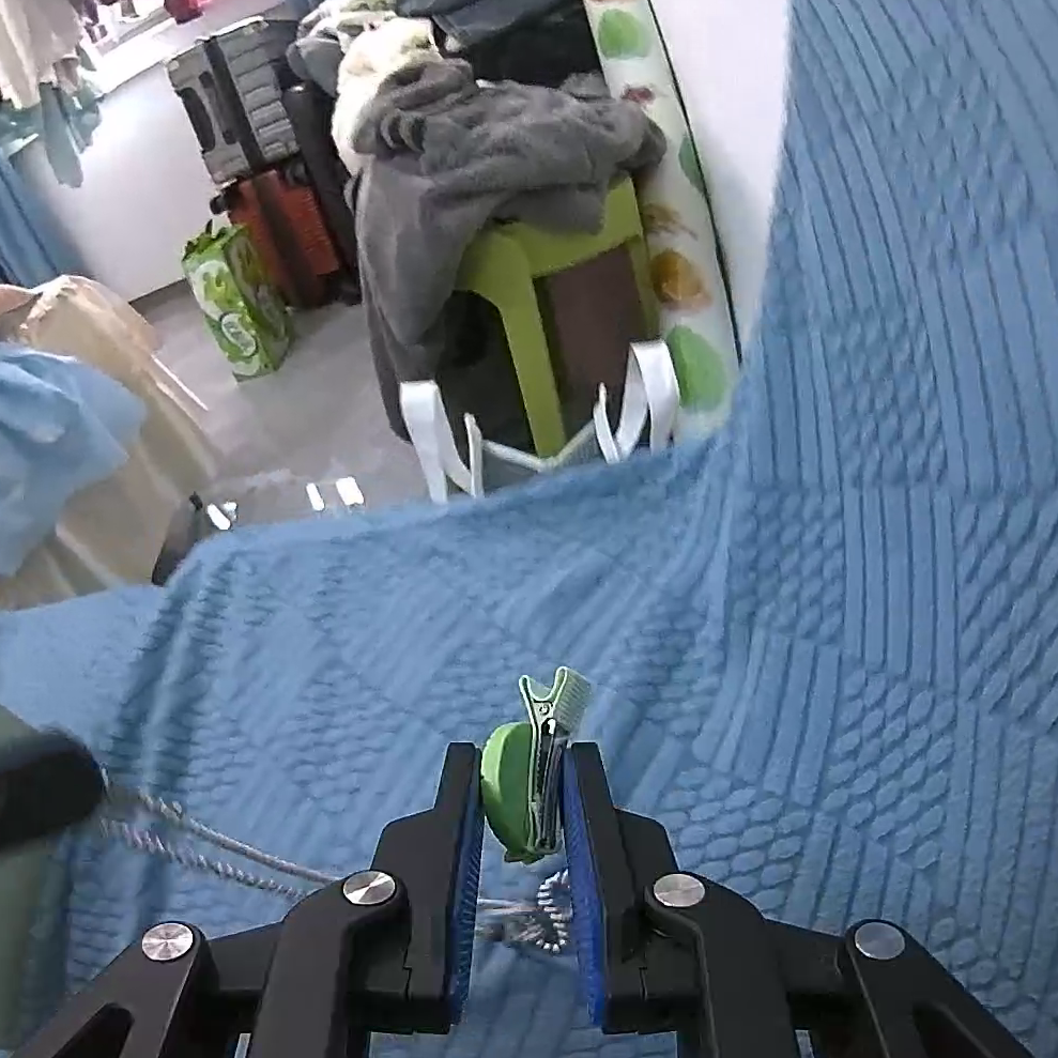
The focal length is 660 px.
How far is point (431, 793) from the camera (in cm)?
27.5
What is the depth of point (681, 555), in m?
0.320
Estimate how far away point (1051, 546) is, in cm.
11.6
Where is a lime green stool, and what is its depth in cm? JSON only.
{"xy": [529, 347], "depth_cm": 67.4}
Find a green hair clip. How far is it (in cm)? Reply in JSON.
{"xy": [532, 790], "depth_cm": 11.4}
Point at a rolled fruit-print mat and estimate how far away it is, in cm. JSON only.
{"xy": [676, 236], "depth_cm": 67.6}
